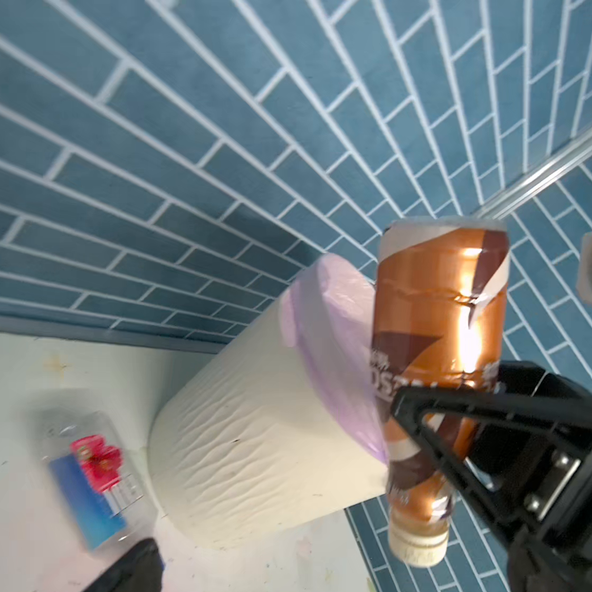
Query: In normalised coordinates running from -1 at the left edge to +1 at the right edge, is the brown bottle at pixel <443, 260>'s horizontal coordinate positive or negative? Return JSON.
Result: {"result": "positive"}
Query: A hand reaching in from which edge of the photo is more likely to knock the brown bottle at pixel <443, 260>, right or left? Return JSON.
Result: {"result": "right"}
Query: If the white cap at pixel <418, 548> switched sides relative to the gripper, would it end up on the camera's right? Return JSON.
Result: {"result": "no"}
Query: To extend this photo's scene beyond the gripper, continuing away from the white cap at pixel <418, 548>, should I add canvas on the right or left edge? Return JSON.
Result: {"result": "left"}
